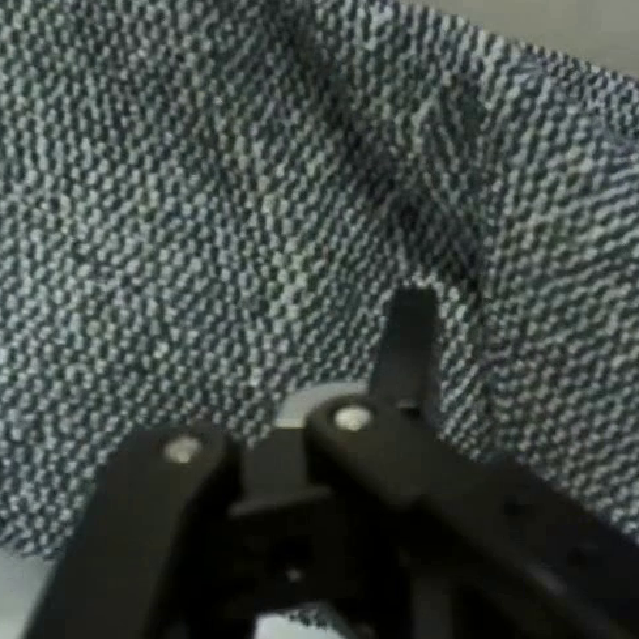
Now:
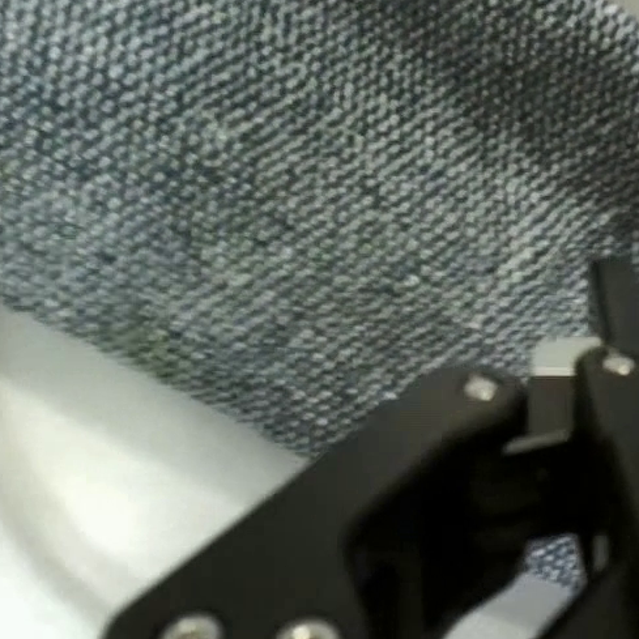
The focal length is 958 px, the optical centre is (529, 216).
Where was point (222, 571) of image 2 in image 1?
on the gripper
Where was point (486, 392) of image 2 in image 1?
on the gripper
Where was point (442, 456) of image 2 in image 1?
on the gripper
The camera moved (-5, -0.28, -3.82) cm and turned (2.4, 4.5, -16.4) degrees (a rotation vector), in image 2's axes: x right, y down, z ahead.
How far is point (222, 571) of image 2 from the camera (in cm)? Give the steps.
Match in image 1: it moves with the camera, so can't triangulate
Depth by eye ≈ 8.9 cm
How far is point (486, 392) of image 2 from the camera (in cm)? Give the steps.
Match in image 1: it moves with the camera, so can't triangulate
Depth by eye ≈ 11.8 cm
